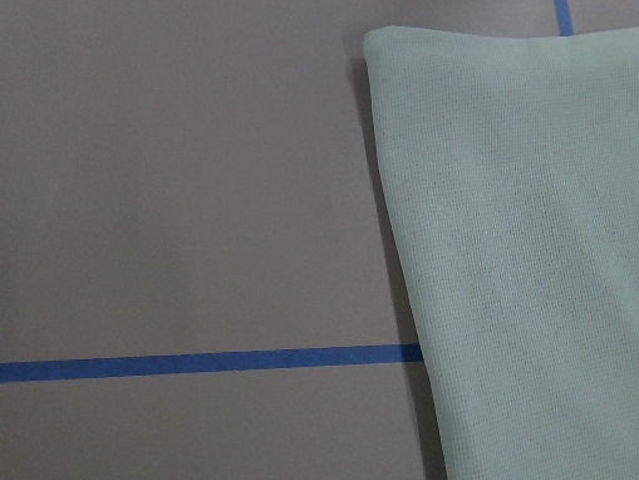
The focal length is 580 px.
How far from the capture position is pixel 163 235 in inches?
12.84

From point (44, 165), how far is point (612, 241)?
340 mm

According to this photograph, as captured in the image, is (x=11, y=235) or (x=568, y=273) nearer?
(x=11, y=235)

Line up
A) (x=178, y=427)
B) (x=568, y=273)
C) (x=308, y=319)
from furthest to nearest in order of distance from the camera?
(x=568, y=273) > (x=308, y=319) > (x=178, y=427)

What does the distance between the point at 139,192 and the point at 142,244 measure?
30 mm

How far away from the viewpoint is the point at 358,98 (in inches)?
14.42

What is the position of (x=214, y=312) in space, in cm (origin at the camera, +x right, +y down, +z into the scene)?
(-5.8, 4.0, 31.9)

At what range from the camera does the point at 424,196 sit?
0.353m

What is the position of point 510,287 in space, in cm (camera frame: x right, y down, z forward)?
(11.3, 2.8, 34.6)

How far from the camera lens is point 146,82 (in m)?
0.348

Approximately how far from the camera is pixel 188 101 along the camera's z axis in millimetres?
348

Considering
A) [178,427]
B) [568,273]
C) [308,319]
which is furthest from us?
[568,273]

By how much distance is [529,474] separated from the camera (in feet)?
1.047

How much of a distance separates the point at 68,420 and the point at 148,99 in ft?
0.603

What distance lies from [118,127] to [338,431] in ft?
0.695

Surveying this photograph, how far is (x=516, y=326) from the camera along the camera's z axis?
1.117 feet

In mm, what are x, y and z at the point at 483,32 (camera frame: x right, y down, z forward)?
(109, -138, 392)

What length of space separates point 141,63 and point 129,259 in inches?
4.73

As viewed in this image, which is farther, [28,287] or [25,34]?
[25,34]

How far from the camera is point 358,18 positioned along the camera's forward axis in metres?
0.380

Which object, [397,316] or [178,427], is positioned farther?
[397,316]

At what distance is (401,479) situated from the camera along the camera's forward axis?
31.1 cm

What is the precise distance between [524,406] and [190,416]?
185mm
